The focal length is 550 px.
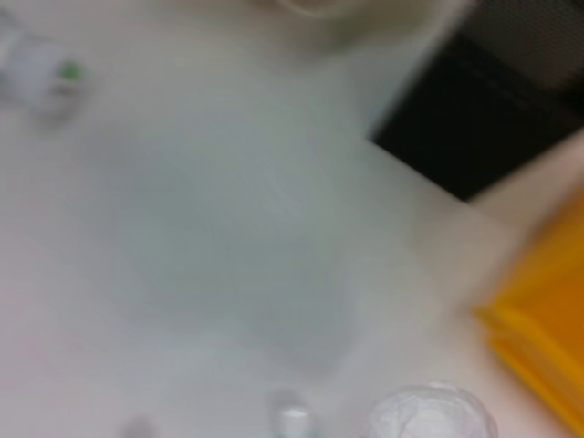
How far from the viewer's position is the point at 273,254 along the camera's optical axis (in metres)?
0.30

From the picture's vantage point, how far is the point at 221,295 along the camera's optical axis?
0.29 meters

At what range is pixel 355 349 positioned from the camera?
11.48 inches

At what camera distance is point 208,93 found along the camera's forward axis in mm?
316

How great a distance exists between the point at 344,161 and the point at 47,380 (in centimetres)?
19.0

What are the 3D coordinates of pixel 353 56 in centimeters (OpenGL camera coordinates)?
(3.4, 10.0, -33.8)

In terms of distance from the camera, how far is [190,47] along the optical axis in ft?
1.05

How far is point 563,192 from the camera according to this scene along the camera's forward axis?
0.34 m

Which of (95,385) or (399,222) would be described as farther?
(399,222)

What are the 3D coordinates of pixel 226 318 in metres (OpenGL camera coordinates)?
(-0.037, -0.050, -0.285)

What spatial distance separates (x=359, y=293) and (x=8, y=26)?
0.24 metres

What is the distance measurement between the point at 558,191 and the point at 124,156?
25.5cm

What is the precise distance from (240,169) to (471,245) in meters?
0.14

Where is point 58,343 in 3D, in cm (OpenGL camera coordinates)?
(-11.5, -5.9, -26.8)

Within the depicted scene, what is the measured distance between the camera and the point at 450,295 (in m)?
0.31

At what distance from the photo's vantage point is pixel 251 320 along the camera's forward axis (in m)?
0.29

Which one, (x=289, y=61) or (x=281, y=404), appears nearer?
(x=281, y=404)

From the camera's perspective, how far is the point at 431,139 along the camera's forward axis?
29.3cm

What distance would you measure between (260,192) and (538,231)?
16.6cm

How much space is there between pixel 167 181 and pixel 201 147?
0.03 meters
